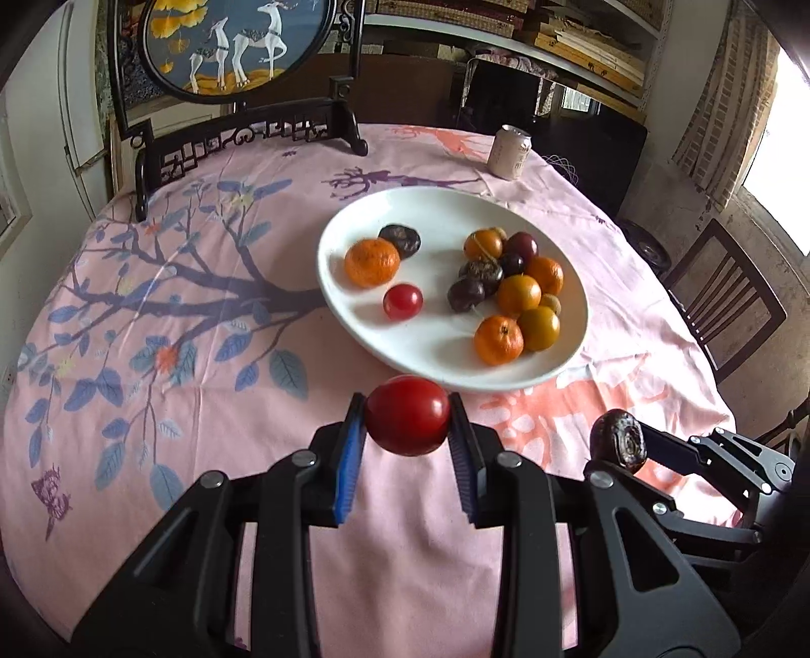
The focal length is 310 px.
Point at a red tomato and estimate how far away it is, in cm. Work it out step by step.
Pixel: (406, 410)
Endpoints: (364, 415), (449, 415)
Apparent size = 449 - 364 = 85 px
True size ≈ 3.0 cm
Distance from the camera = focal length · true size / apparent size = 310 · 3.0 / 85 = 10.9 cm
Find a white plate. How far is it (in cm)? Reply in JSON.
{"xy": [431, 345], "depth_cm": 23.9}
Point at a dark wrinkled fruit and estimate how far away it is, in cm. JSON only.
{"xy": [617, 439], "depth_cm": 12.0}
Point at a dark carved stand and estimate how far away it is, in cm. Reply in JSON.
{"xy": [164, 158], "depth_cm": 32.7}
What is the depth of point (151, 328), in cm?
21.3
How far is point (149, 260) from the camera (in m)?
0.26
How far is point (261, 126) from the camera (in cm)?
39.7
